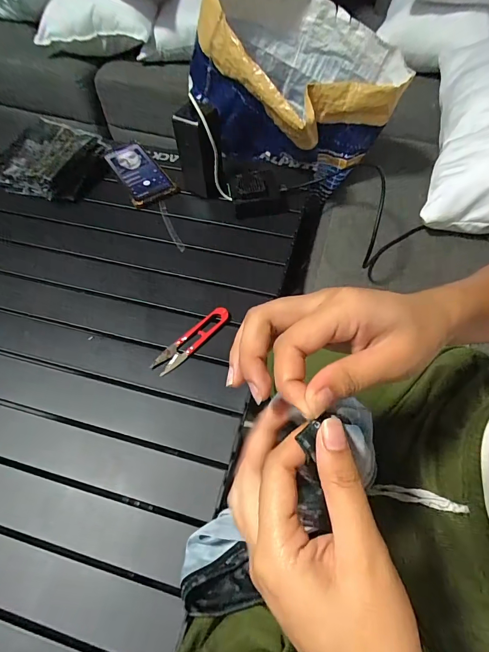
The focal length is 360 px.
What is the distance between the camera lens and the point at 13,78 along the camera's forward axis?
103.1cm

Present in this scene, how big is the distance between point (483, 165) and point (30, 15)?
1.316 meters

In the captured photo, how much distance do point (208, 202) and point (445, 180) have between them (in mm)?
385

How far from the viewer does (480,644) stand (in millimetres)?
260

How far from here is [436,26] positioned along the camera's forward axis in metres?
0.813

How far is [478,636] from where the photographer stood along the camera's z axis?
0.260m

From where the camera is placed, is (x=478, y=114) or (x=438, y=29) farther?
(x=438, y=29)

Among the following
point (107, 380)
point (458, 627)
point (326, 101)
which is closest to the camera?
point (458, 627)

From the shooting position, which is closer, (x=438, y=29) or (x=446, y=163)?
(x=446, y=163)

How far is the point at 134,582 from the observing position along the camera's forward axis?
33.7 cm

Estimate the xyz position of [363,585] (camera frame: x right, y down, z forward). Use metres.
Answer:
(0.048, 0.104, 0.143)

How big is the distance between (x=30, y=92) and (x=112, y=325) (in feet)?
3.318

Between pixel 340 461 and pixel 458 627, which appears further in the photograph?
pixel 458 627

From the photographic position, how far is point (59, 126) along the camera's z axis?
621mm

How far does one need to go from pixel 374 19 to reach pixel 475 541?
1330 mm

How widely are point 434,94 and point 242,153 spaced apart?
548mm

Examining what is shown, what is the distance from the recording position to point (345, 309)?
18.2cm

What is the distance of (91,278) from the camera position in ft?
1.710

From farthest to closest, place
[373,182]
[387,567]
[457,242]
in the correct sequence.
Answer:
[373,182], [457,242], [387,567]

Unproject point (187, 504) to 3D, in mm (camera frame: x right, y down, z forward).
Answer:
(-59, 186, 372)

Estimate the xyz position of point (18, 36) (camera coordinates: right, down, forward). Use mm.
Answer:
(-589, -757, 931)

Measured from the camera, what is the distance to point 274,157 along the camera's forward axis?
0.645m

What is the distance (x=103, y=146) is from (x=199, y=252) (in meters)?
0.289
